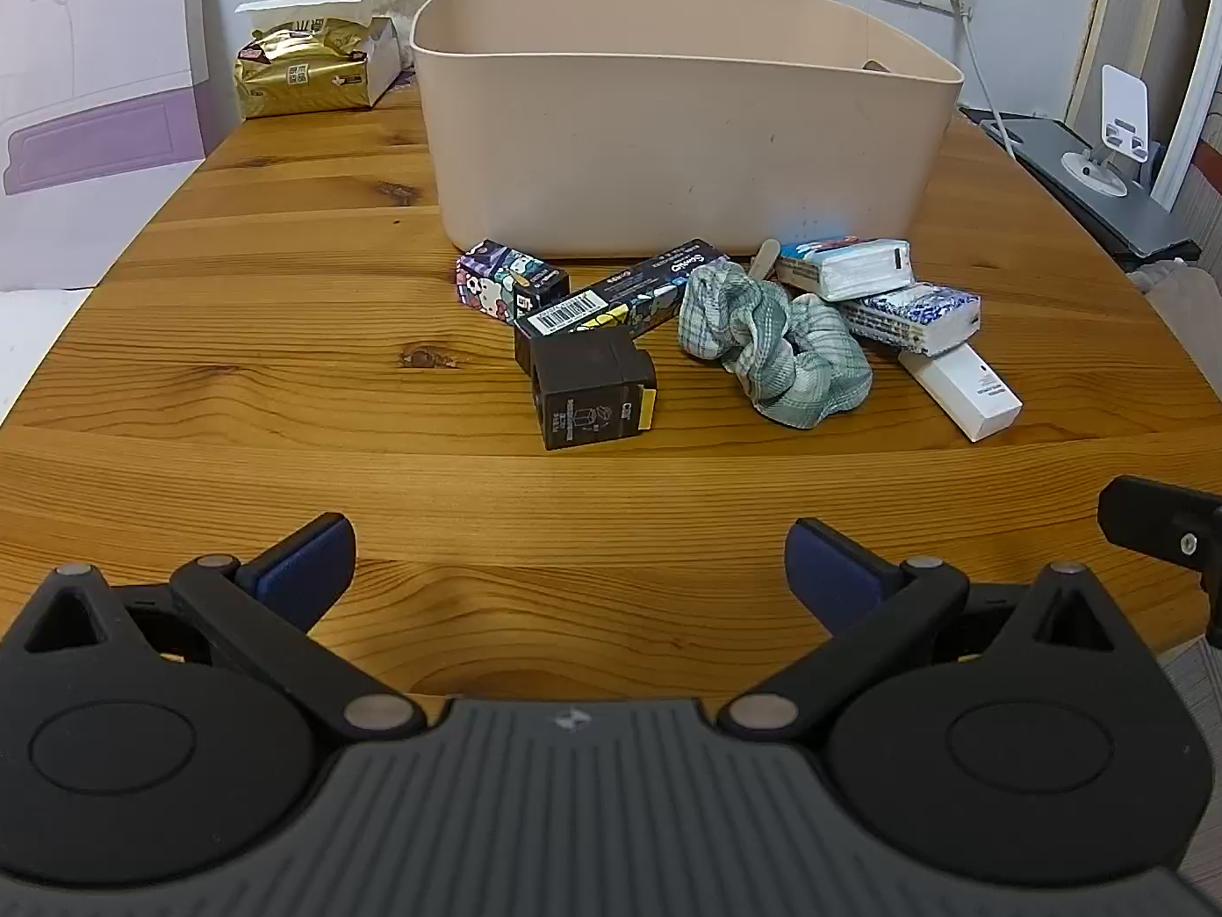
What's the distance to the small patterned box at <506, 279> from the camera position? A rough figure will do.
Answer:
In camera coordinates, the small patterned box at <506, 279> has a depth of 12 inches.
Could a parallel gripper set to 3 inches close around the small patterned box at <506, 279>? Yes or no?
Answer:
Yes.
Find the distance between the white flat box at <967, 393> and the camera. A rough figure will do.
Answer:
The white flat box at <967, 393> has a depth from the camera of 10 inches.
I want to know how far the wooden table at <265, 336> is from the green checked scrunchie at <774, 341>. A rough figure will do.
Answer:
The Euclidean distance from the wooden table to the green checked scrunchie measures 9 inches.
closer to camera: the black cube box at <594, 389> or the wooden table?
Answer:
Measured from the camera, the closer of the black cube box at <594, 389> and the wooden table is the black cube box.
Which of the gold tissue box at <313, 64> and the beige plastic bin is at the front, depth-wise?
Answer:
Depth-wise, of the gold tissue box at <313, 64> and the beige plastic bin, the nearer is the beige plastic bin.
